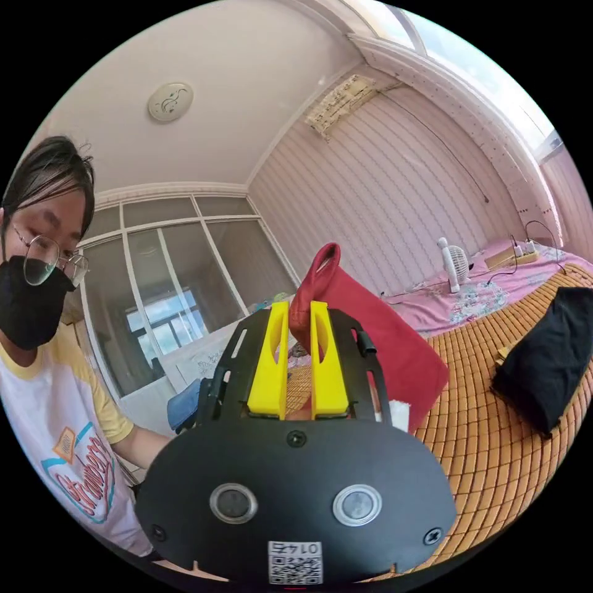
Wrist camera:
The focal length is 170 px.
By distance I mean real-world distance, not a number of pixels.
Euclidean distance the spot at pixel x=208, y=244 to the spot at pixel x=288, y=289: 1.2 m
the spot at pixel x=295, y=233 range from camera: 2.2 m
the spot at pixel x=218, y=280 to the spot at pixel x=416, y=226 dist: 2.1 m
